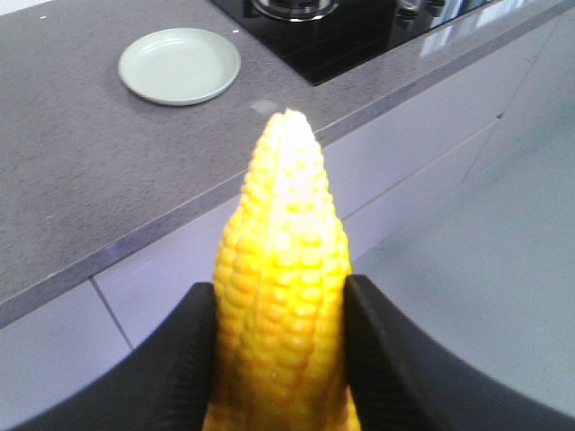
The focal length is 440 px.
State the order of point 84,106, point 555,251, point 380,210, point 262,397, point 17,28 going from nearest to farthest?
1. point 262,397
2. point 84,106
3. point 17,28
4. point 380,210
5. point 555,251

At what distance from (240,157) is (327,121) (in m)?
0.159

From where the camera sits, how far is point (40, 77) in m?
0.738

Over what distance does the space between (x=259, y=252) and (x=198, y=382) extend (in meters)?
0.031

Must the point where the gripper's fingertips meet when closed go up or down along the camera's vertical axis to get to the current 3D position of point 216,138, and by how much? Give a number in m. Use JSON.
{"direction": "up", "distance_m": 0.117}

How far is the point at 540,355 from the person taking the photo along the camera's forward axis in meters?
1.298

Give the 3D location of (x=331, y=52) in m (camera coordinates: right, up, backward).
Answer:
(0.095, 0.264, -0.816)

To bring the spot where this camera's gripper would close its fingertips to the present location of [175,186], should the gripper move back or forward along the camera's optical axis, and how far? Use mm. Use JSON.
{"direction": "forward", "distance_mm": 489}

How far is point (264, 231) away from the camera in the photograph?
0.352 feet

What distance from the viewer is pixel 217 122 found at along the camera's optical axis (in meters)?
0.691

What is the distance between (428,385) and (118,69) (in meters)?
0.793

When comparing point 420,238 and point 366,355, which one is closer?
point 366,355

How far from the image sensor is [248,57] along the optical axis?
79.9 cm

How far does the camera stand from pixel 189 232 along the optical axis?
0.635 meters

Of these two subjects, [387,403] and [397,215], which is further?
[397,215]

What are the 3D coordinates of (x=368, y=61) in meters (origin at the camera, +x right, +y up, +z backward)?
(0.162, 0.244, -0.807)

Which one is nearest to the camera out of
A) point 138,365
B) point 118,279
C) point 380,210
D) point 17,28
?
point 138,365

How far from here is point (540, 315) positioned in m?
1.370

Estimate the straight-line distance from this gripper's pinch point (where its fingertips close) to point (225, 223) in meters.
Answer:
0.562

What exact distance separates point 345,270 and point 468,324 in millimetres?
1399

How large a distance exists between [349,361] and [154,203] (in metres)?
0.512

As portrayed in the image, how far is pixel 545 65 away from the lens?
1165mm

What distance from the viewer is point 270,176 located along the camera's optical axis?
11.4 cm

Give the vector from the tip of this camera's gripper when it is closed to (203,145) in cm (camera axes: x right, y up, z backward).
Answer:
(-11.3, 10.5, -53.8)

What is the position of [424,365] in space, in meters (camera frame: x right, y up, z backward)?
(0.025, -0.029, -0.076)

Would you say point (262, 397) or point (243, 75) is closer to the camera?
point (262, 397)

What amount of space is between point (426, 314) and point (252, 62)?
3.295 feet
